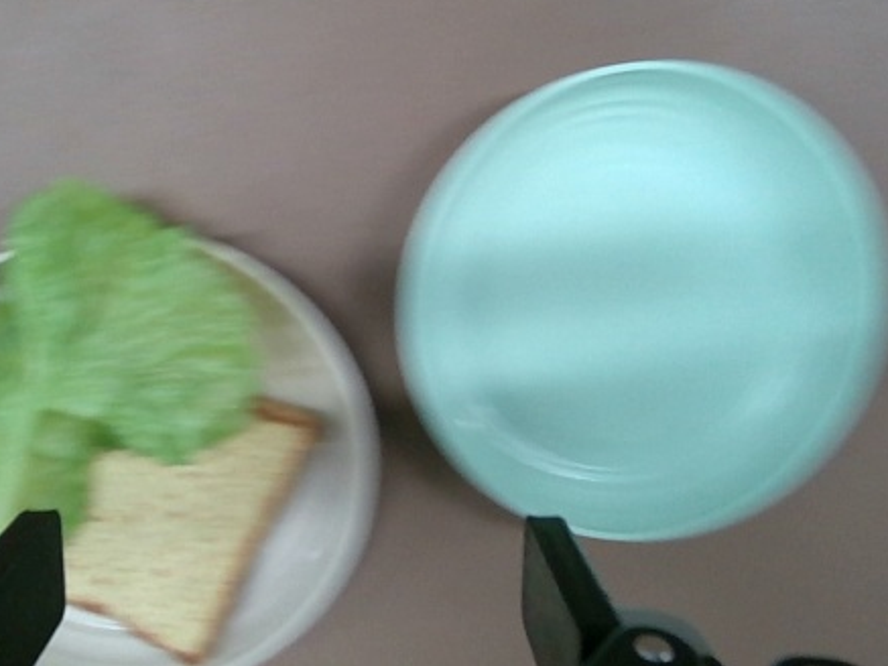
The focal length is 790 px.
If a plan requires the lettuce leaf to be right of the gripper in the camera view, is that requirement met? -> No
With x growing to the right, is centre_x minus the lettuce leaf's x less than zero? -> No
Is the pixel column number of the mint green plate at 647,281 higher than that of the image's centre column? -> Yes
